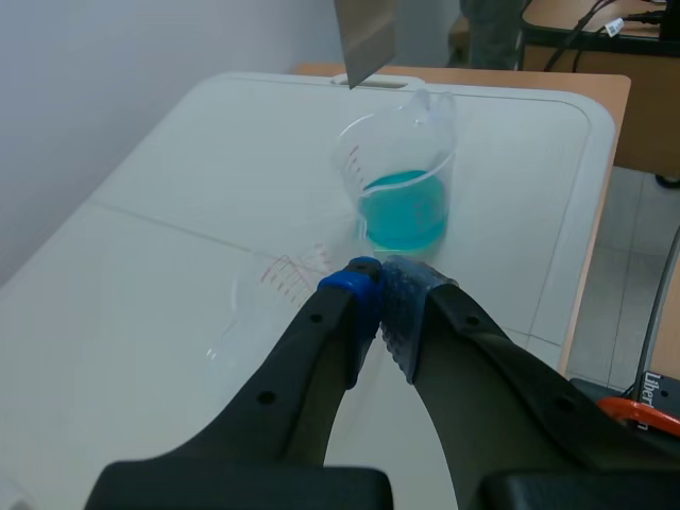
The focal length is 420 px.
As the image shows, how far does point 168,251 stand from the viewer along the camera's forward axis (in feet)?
1.417

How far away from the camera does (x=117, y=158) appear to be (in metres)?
0.690

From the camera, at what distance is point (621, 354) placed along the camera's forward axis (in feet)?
2.880

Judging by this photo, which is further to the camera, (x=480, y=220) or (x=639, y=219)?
(x=639, y=219)

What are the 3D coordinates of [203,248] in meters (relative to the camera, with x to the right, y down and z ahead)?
(-0.141, -0.015, 0.422)

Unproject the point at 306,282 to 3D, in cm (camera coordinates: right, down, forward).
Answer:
(-3.2, 1.6, 36.3)

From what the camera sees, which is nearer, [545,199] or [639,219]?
[545,199]

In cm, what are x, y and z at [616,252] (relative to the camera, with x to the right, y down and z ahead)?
(66.8, -2.6, 101.2)

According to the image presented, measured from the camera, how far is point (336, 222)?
15.50 inches

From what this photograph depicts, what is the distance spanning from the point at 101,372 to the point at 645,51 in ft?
3.397

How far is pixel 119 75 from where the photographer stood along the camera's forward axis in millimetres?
661

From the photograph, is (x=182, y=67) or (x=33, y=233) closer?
(x=33, y=233)

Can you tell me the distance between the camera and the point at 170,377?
1.129 ft

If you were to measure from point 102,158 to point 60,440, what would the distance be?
48.1 centimetres

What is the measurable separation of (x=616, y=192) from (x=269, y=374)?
4.225 feet

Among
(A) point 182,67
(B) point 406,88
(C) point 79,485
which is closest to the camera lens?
(C) point 79,485

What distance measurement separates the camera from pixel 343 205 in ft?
1.326

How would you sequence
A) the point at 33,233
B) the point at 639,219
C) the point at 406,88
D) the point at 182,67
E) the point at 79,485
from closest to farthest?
the point at 79,485 → the point at 406,88 → the point at 33,233 → the point at 182,67 → the point at 639,219

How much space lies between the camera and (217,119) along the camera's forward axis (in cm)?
55.2

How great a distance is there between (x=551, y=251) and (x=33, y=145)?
2.190 feet

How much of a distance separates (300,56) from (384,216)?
85.5cm

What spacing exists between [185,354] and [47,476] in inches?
5.25

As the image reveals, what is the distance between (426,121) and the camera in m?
0.342
